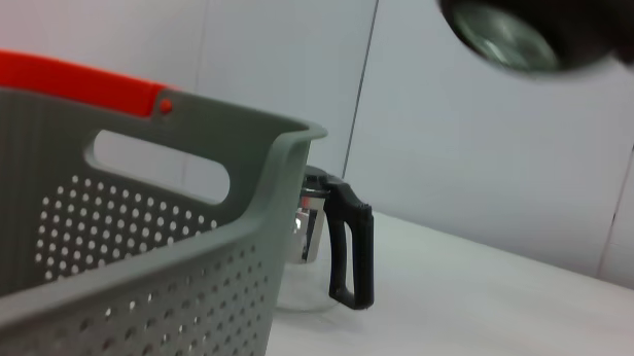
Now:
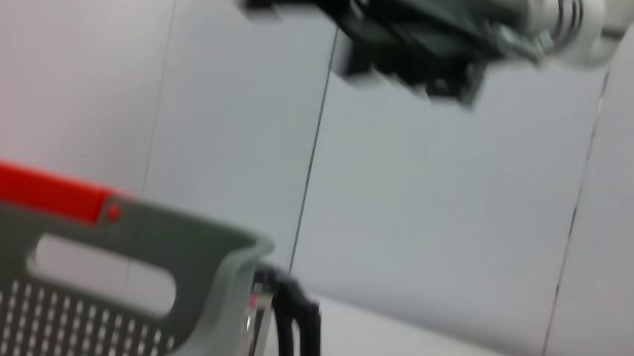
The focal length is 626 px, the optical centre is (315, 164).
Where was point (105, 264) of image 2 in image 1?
[161, 170]
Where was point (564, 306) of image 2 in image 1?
[624, 219]
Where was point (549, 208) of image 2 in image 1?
[613, 118]
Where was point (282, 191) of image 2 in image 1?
[333, 105]
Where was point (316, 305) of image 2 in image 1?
[369, 206]
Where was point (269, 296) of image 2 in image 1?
[321, 200]
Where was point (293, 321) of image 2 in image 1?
[345, 224]
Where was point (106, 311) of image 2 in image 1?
[163, 202]
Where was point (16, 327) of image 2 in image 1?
[78, 218]
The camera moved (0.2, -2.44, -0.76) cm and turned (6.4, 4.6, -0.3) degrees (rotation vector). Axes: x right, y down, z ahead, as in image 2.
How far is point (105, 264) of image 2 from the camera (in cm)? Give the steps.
Match in image 1: (161, 170)
Lens distortion: small
Without the rotation = (161, 170) rotated by (-6.4, -4.6, 0.3) degrees = (105, 240)
Disparity in y = 240 - 264 = -24 px
Pixels from centre = 240 - 164 = 76 px
Depth = (focal length * move down - pixels from centre * move ahead) / disparity = (626 * (-2.44) - 76 * (-0.76)) / (-24) = (-1527.44 - (-57.76)) / (-24) = -1469.68 / (-24) = 61.2 cm
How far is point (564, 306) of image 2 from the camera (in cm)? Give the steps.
Match in image 1: (624, 219)
Lens distortion: small
Without the rotation = (624, 219) rotated by (-6.4, -4.6, 0.3) degrees = (568, 289)
Disparity in y = 289 - 306 = -17 px
Pixels from centre = 289 - 164 = 125 px
Depth = (focal length * move down - pixels from centre * move ahead) / disparity = (626 * (-2.44) - 125 * (-0.76)) / (-17) = (-1527.44 - (-95)) / (-17) = -1432.44 / (-17) = 84.3 cm
